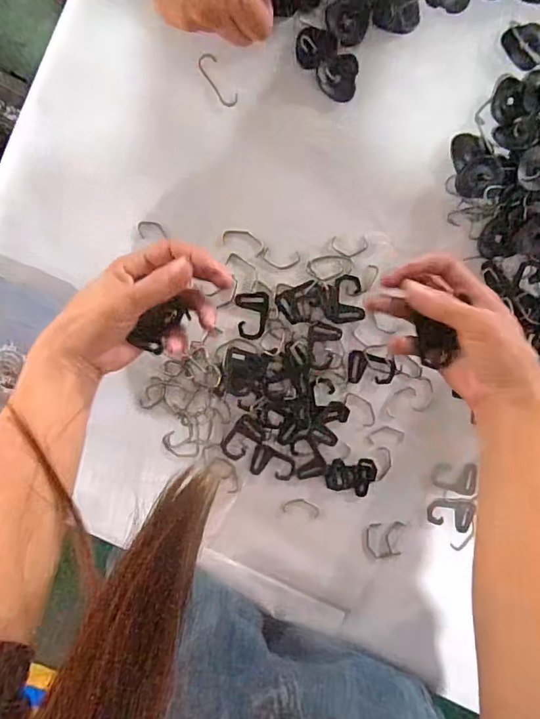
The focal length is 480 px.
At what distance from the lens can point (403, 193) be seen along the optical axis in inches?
16.60

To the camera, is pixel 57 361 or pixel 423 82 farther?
pixel 423 82

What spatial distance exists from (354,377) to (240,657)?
0.25 m

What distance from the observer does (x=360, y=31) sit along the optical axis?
15.58 inches

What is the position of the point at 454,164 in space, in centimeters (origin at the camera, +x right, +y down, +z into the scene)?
(15.9, -16.8, 41.5)

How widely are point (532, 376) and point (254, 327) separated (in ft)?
0.74

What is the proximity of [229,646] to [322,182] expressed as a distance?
1.308 feet

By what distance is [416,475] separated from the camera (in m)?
0.46

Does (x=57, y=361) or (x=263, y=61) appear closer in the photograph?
(x=57, y=361)

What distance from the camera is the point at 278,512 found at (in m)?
0.46

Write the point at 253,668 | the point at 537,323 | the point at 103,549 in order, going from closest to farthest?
the point at 103,549 → the point at 253,668 → the point at 537,323

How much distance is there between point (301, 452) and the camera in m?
0.45

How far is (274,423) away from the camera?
0.45 metres

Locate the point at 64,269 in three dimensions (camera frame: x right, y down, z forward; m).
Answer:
(-0.178, -0.078, 0.418)

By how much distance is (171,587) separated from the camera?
1.085ft

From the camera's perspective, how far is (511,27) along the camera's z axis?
1.307 feet

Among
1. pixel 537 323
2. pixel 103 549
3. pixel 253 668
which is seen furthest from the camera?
pixel 537 323

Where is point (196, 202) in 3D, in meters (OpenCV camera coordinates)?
(-0.065, -0.138, 0.425)

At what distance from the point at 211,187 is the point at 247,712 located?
40.5cm

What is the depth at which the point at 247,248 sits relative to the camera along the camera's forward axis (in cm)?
42.9

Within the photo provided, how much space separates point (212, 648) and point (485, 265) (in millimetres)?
396

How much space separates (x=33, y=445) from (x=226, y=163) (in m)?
0.28

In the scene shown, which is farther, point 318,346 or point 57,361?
point 318,346
